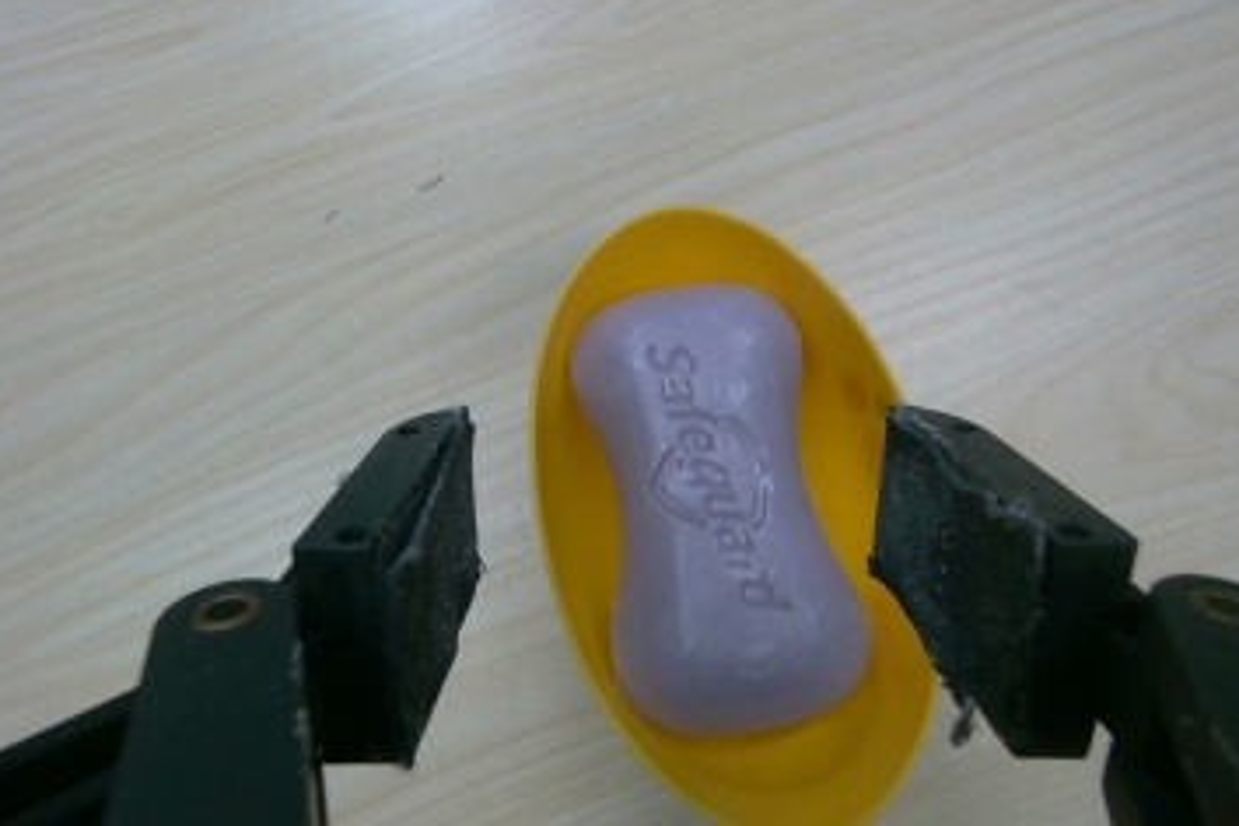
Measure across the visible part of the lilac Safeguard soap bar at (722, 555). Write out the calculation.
True size ~ 8.9 cm
Edge pixels: (670, 292), (756, 725)
Size in the image = sqrt((756 - 670)**2 + (725 - 292)**2) = 441 px
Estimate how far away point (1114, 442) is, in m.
0.202
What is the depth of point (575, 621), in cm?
14.7
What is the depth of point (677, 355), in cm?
15.7
